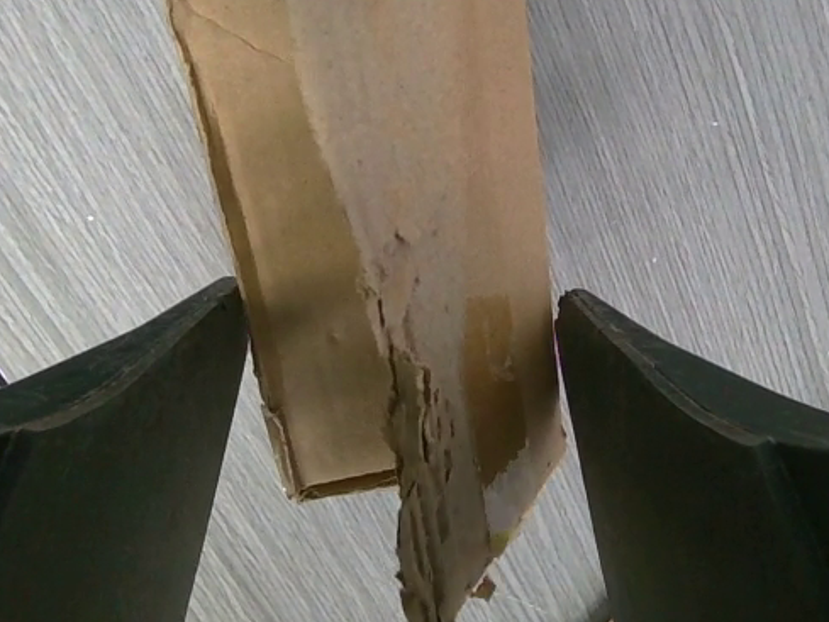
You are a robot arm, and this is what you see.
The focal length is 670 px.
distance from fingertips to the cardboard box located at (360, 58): 3 in.
